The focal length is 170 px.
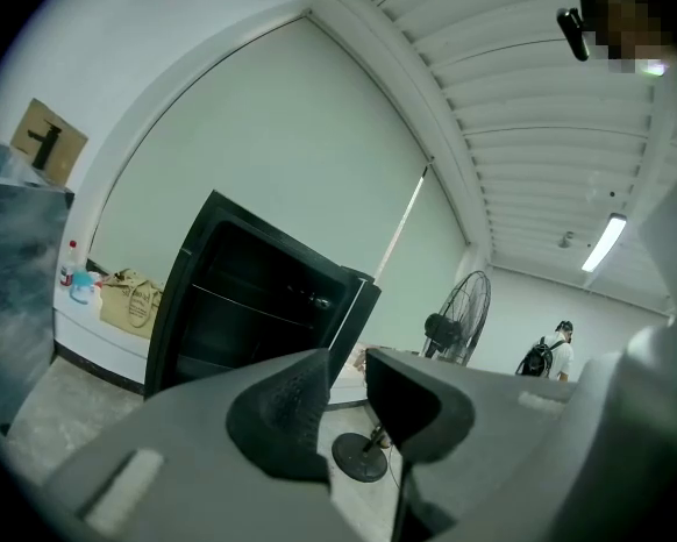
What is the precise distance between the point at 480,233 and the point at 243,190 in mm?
2814

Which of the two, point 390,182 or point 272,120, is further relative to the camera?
point 390,182

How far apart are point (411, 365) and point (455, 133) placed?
1.893m

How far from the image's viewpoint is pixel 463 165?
1.336 m

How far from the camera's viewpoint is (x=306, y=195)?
2.903 ft

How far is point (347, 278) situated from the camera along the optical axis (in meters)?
0.391

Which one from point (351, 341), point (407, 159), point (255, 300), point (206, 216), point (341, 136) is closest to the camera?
point (206, 216)

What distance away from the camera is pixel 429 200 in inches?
59.29

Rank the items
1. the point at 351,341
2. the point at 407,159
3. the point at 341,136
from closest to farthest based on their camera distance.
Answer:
the point at 351,341 < the point at 341,136 < the point at 407,159

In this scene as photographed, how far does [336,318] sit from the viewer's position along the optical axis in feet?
1.330

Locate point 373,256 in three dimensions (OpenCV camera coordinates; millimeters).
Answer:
(257, -105, 1250)

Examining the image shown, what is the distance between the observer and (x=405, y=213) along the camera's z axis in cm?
133.7

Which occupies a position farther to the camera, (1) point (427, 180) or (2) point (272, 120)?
(1) point (427, 180)

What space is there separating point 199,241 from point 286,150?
0.787m

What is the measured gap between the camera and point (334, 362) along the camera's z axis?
38.5 cm

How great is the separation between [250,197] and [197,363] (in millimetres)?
728

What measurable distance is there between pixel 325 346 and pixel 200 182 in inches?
32.54

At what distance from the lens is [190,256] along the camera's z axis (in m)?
0.221

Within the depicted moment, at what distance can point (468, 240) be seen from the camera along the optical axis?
7.224 ft

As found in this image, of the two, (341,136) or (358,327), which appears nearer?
(358,327)

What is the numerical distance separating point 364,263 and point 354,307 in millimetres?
850

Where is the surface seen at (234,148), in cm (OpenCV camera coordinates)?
(-48.5, -55.7, 63.6)

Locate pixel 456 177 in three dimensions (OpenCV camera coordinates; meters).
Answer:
(1.210, -0.954, 1.445)
